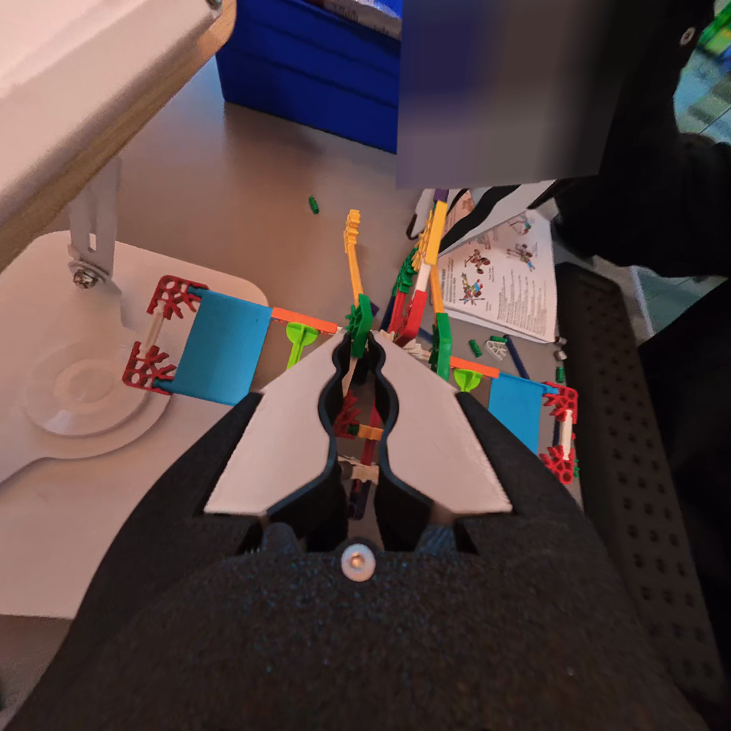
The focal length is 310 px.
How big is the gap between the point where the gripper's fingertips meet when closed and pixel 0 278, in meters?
0.248

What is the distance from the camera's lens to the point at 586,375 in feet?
1.041

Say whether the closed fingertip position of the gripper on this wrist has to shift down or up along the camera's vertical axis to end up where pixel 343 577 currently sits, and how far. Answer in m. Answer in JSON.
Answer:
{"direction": "down", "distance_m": 0.050}

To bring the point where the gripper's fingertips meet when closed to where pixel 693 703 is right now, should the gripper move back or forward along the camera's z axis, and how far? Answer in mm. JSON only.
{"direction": "forward", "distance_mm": 64}

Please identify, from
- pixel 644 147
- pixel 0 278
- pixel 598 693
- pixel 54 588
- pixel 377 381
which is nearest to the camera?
pixel 598 693

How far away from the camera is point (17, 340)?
19.0cm

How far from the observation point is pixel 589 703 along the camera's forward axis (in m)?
0.038

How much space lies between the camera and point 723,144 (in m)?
0.298

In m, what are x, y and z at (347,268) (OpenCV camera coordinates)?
(-0.018, -0.094, 0.297)

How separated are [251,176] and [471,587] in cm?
36.4

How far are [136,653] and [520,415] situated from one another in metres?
0.203

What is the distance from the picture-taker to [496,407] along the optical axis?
19.5 centimetres

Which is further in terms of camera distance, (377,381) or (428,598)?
(377,381)

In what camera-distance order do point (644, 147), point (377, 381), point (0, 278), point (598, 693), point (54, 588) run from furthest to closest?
1. point (644, 147)
2. point (0, 278)
3. point (54, 588)
4. point (377, 381)
5. point (598, 693)

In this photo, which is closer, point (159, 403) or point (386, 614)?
point (386, 614)

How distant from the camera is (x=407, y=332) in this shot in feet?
0.490

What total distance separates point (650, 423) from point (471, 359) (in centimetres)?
20.0

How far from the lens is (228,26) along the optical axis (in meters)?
0.130

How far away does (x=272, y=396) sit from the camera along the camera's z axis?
93 mm

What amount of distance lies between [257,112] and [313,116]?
62 mm

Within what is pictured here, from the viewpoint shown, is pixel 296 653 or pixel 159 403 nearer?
pixel 296 653

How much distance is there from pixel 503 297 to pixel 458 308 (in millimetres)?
59

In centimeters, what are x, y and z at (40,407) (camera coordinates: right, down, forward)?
(-18.7, 2.4, 17.6)

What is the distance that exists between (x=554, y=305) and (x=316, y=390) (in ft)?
1.122

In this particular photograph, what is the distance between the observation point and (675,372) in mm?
348

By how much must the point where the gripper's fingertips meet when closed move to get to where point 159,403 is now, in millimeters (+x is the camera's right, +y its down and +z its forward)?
(-133, 40, 47)

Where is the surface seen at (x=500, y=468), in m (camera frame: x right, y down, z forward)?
(0.032, 0.024, 0.071)
